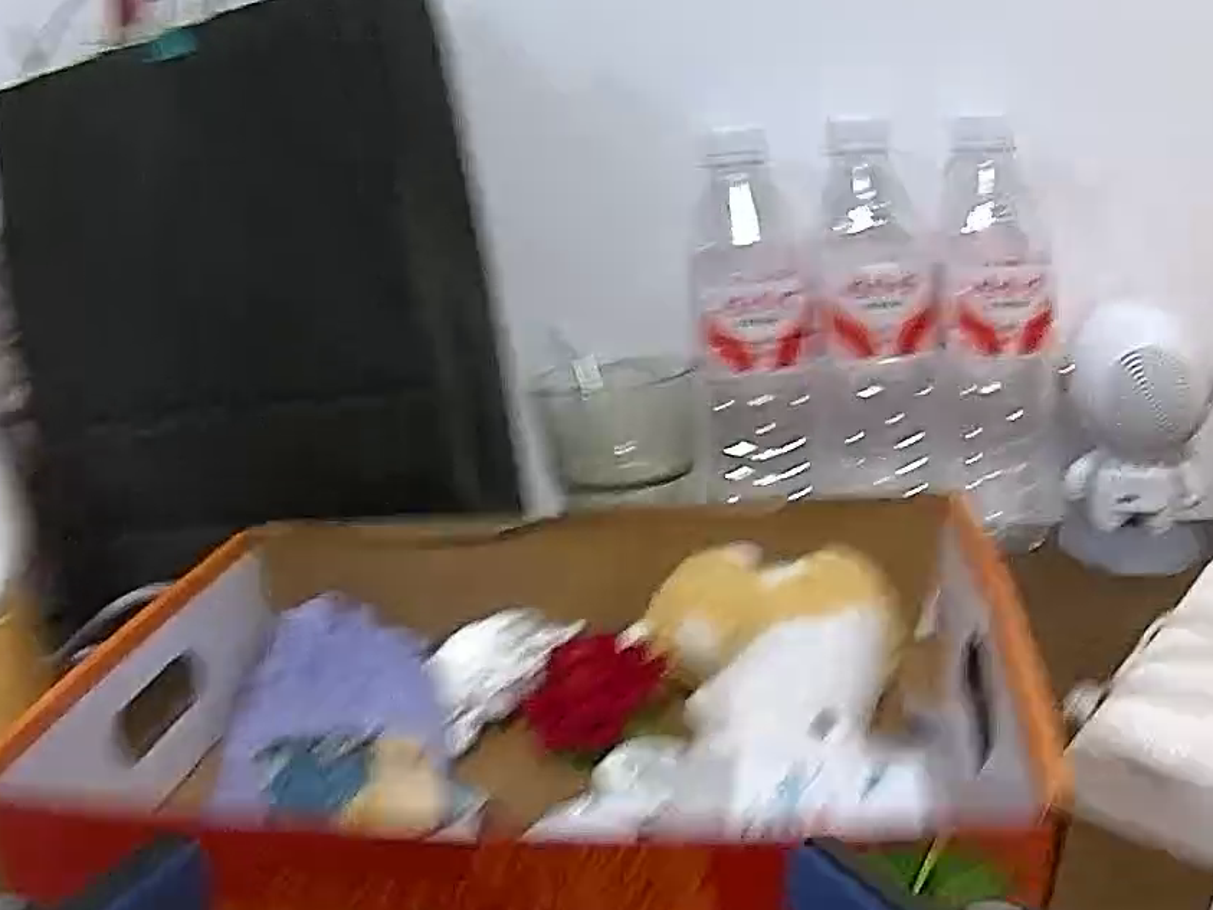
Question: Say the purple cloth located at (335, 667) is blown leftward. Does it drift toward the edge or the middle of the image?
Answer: The edge.

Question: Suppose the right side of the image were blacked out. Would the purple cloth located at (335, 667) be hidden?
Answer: No.

